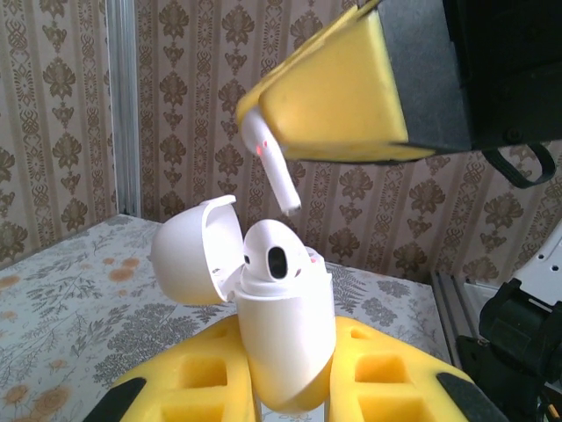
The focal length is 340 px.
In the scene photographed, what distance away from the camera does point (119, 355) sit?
41.9 centimetres

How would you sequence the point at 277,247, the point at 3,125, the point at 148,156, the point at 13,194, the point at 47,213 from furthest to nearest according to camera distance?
the point at 148,156 → the point at 47,213 → the point at 13,194 → the point at 3,125 → the point at 277,247

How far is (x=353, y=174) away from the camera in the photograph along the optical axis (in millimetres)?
699

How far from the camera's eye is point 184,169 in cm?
80.1

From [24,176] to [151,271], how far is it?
0.920 feet

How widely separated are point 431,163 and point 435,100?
0.605 m

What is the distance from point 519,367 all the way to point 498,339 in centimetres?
4.4

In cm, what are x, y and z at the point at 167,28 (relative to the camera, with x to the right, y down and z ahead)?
(-24.3, -38.1, 70.6)

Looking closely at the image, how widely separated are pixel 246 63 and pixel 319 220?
0.358 metres

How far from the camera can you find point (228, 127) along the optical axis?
0.739 metres

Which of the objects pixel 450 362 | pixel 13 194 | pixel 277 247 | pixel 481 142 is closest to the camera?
pixel 277 247

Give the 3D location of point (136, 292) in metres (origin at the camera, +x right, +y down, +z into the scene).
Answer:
(-0.233, 0.128, 0.538)

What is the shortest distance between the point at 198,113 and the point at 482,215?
0.622 m

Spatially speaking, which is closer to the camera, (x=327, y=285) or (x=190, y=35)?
(x=327, y=285)

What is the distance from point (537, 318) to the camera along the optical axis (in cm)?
35.1

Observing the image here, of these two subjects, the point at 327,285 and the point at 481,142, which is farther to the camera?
the point at 481,142

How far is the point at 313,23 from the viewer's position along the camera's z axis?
2.081 ft

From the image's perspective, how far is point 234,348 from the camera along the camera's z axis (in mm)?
71

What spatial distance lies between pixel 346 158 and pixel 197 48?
702mm

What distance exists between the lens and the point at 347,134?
0.093 meters

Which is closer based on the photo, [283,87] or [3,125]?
[283,87]

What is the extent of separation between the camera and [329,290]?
70 millimetres

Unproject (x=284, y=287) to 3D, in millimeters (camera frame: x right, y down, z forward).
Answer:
(0, 14, 64)
